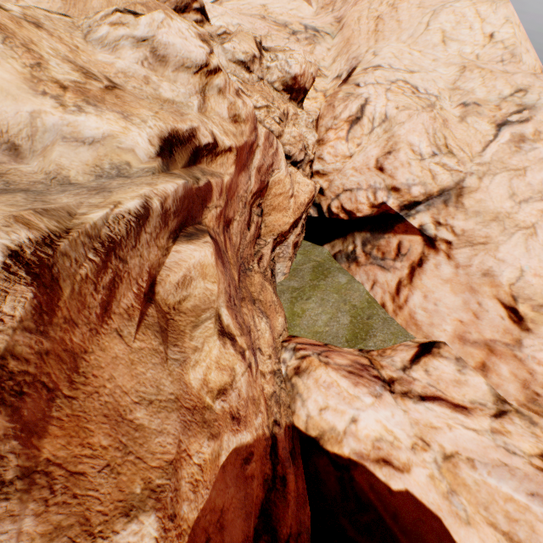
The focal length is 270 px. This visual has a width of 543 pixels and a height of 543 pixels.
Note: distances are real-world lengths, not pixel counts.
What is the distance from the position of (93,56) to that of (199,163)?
2640 mm

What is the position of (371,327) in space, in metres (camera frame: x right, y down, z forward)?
(4.70, 2.66, 12.79)

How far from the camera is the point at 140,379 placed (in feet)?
10.2

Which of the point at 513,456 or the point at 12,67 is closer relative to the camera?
the point at 12,67

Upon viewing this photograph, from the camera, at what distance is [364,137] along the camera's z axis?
13.4m

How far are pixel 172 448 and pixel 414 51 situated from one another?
69.1 feet

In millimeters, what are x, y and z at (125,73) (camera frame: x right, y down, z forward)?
(-2895, -3919, 5371)

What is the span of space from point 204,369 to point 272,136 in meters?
8.54

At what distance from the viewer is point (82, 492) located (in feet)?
6.47

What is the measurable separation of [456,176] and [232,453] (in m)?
12.6

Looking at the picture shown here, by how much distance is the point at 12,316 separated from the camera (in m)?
1.83

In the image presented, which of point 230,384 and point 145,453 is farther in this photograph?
point 230,384

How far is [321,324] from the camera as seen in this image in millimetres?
13180

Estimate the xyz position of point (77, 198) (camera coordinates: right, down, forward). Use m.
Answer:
(-2.24, -0.84, 3.14)

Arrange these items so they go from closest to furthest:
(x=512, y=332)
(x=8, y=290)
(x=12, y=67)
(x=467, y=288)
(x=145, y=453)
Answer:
(x=8, y=290), (x=145, y=453), (x=12, y=67), (x=512, y=332), (x=467, y=288)

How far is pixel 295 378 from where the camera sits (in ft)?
32.1

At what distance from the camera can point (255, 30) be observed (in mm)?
19703

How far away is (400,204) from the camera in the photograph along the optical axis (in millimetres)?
12180

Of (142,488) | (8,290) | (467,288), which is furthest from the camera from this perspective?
(467,288)

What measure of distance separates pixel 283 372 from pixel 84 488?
28.1 ft

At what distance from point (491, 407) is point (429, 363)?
2.23 m

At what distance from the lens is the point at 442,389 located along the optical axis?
10055mm

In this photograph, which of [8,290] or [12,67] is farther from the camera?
[12,67]
